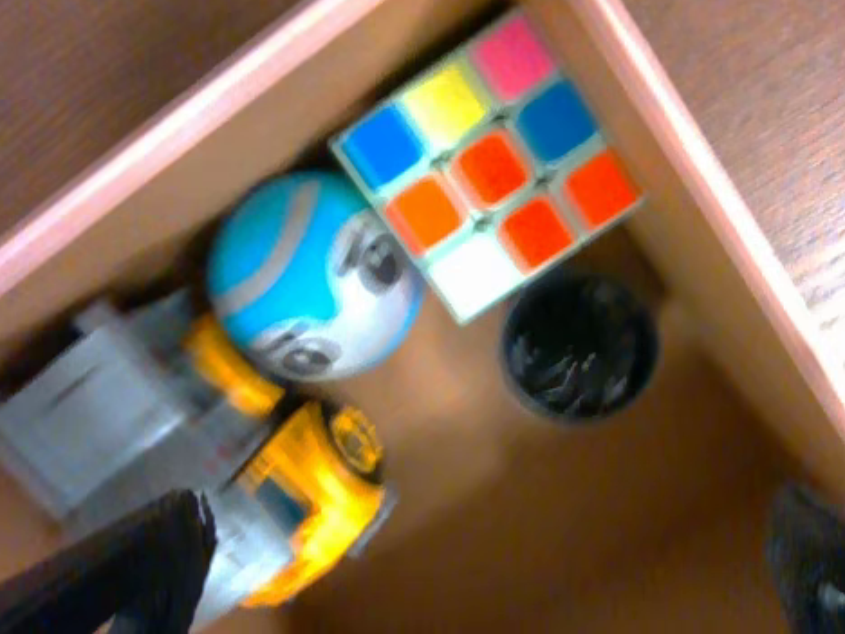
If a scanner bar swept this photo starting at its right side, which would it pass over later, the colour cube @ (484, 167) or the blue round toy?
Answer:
the blue round toy
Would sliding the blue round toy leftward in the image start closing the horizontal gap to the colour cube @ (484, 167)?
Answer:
no
